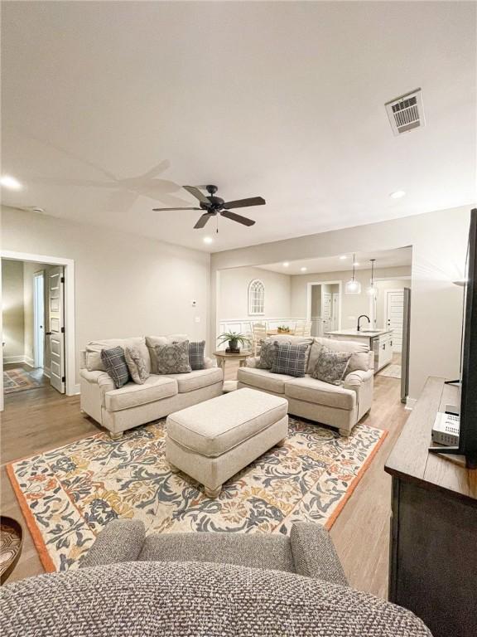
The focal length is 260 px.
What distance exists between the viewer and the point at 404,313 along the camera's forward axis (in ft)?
13.0

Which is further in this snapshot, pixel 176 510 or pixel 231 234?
pixel 231 234

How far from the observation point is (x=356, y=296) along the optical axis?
27.5ft

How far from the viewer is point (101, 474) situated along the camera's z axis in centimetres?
220

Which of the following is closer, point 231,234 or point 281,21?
point 281,21

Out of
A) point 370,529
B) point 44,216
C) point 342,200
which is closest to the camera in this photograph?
point 370,529

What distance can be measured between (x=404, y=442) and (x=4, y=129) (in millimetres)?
3359

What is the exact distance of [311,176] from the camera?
2756 millimetres

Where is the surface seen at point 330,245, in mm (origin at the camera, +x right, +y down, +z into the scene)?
(1597, -1265, 4566)

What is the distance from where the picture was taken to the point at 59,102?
1787 millimetres

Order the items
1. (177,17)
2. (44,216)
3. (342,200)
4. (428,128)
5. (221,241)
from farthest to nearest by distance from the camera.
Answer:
(221,241) > (44,216) > (342,200) > (428,128) > (177,17)

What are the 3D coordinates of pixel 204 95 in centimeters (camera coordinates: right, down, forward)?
(-22, -147, 173)

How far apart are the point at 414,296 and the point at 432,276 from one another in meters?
0.33

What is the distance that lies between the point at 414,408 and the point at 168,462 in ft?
6.36

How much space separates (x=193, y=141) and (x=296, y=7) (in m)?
1.16

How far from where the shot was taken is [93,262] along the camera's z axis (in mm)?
4410

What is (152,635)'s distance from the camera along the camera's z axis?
1.05 feet

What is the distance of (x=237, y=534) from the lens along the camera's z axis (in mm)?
1094

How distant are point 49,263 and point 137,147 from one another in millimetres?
2664

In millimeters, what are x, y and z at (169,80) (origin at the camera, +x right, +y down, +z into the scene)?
(-428, -1470, 1621)

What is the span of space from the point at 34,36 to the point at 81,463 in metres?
2.96

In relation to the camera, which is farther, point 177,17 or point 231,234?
point 231,234

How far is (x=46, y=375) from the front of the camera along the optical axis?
17.3 feet
